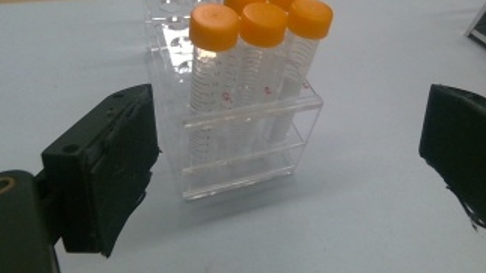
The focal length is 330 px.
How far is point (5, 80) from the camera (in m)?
0.25
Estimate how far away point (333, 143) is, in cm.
25.6
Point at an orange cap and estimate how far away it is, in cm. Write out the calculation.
Location: (213, 27)
Endpoints: (189, 28), (239, 28)
Apparent size = 239 - 189 = 50 px
Real size: about 2.1 cm
Distance = focal length * real size / apparent size = 330 * 2.1 / 50 = 13.9 cm
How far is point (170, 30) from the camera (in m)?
0.21
